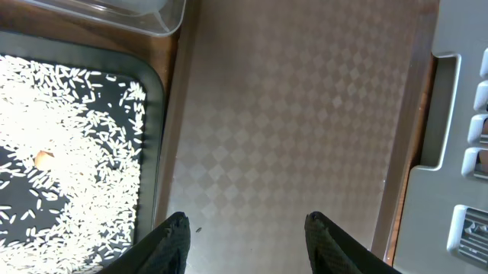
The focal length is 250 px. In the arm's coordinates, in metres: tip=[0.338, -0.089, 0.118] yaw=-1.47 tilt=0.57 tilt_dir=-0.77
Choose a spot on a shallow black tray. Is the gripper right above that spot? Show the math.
Shallow black tray: pixel (23, 46)
Where the gripper would land: (178, 162)
Error right in the image ≈ -0.097 m
Error up in the image ≈ 0.084 m
Image right, in the arm's axes = (cos(yaw), sin(yaw)) = (cos(-1.47), sin(-1.47)) = (0.101, -0.995)
Image up, in the arm's axes = (-sin(yaw), cos(yaw)) = (0.995, 0.101)
Move = error right × image right + error up × image up = -0.097 × (0.101, -0.995) + 0.084 × (0.995, 0.101) = (0.074, 0.105) m
Goal = tip + move = (0.338, -0.089) + (0.074, 0.105) = (0.412, 0.016) m
Distance to move = √(0.074² + 0.105²) = 0.128 m
Lined up (within 0.02 m)? 0.128 ≥ 0.02, so no
